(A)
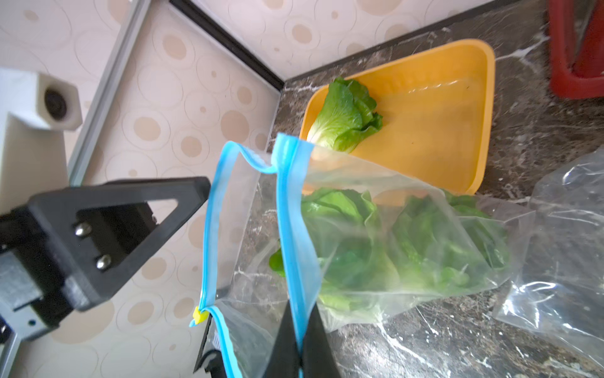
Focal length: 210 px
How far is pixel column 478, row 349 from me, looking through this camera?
10.9 inches.
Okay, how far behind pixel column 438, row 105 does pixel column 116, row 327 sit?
6.3 inches.
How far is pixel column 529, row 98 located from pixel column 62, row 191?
20.3 inches.
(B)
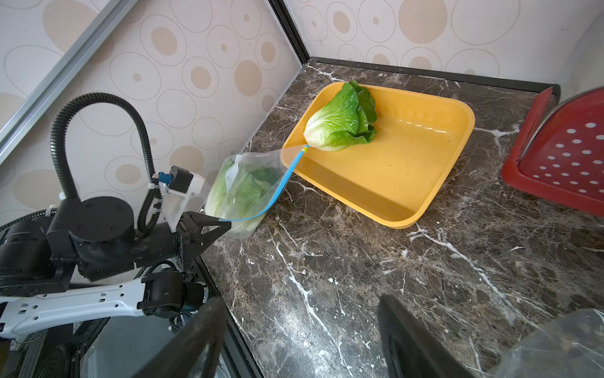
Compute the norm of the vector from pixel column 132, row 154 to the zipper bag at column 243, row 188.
14.3 inches.
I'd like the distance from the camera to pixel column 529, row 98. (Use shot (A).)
12.0 inches.
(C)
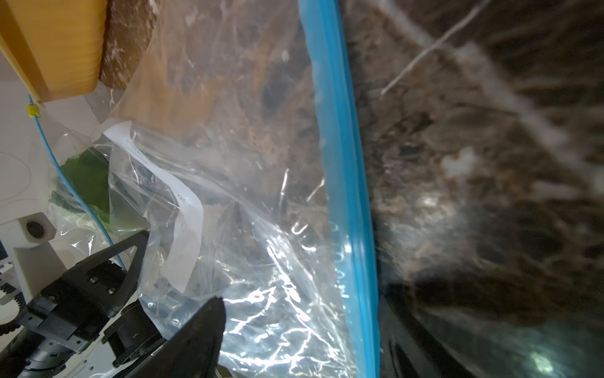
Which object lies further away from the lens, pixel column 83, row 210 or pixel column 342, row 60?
Pixel column 83, row 210.
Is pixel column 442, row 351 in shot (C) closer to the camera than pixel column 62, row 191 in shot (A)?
Yep.
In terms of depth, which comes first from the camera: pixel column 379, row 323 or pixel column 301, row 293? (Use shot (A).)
Pixel column 301, row 293.
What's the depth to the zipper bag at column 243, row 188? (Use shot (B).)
19.9 inches.
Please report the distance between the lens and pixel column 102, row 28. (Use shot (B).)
17.7 inches.
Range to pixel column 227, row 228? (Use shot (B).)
16.6 inches.
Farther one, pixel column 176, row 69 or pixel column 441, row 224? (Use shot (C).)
Pixel column 176, row 69.
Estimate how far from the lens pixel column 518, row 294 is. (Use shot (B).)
11.6 inches.
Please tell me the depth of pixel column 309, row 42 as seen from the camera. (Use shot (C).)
2.8 inches.
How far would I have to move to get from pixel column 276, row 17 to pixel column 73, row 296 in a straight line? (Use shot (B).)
33.4 inches.
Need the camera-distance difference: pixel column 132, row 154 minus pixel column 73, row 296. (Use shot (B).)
8.0 inches.
